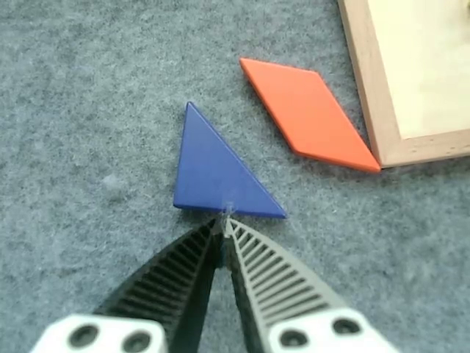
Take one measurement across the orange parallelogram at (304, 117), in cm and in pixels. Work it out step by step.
Real size ≈ 2.5 cm
Edges: (282, 133), (334, 98)
Apparent size = √((334 − 282)² + (133 − 98)²) = 63 px
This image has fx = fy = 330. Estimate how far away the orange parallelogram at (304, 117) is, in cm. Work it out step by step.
Distance = focal length × real size ÷ apparent size = 330 × 2.5 ÷ 63 = 13.1 cm
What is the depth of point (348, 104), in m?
0.14
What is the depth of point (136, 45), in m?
0.16
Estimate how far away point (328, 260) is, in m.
0.13
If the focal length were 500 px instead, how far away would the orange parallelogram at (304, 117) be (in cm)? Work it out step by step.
Distance = focal length × real size ÷ apparent size = 500 × 2.5 ÷ 63 = 19.8 cm
